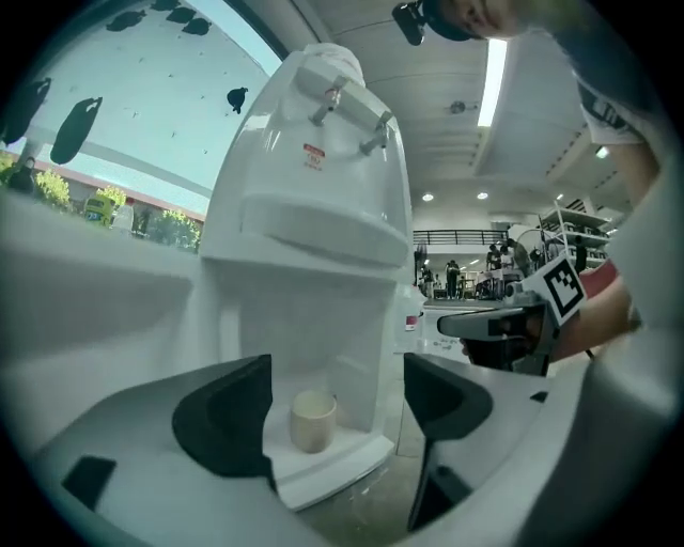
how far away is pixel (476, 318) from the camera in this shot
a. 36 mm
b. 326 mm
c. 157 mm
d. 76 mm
c
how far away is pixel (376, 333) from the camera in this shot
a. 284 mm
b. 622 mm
a
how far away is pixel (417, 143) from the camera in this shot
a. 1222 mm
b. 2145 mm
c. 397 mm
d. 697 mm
b
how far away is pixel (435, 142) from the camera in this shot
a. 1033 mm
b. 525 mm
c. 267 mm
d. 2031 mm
d
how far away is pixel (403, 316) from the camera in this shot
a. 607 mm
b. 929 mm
b
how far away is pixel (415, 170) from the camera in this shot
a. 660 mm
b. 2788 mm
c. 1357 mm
b
